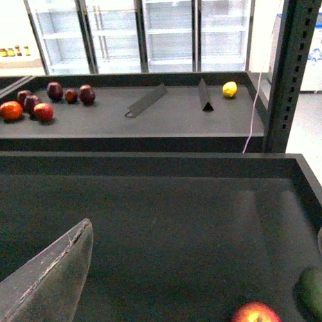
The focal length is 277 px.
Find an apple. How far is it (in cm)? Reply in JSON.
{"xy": [257, 321], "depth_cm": 40.5}
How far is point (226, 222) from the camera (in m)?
0.651
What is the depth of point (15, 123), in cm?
116.6
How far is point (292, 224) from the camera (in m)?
0.636
